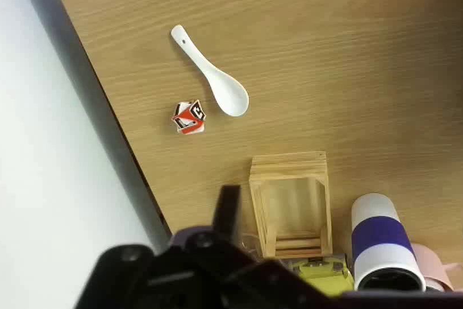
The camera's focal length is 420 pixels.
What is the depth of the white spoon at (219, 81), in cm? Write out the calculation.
Physical size ≈ 14.2 cm
Edges: (175, 26), (244, 112)
Apparent size = √((244 - 175)² + (112 - 26)²) = 110 px
Distance from the camera = focal length × physical size / apparent size = 420 × 14.2 / 110 = 54.2 cm
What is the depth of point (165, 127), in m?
0.610
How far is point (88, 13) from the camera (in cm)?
52.9
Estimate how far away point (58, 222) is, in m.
0.598
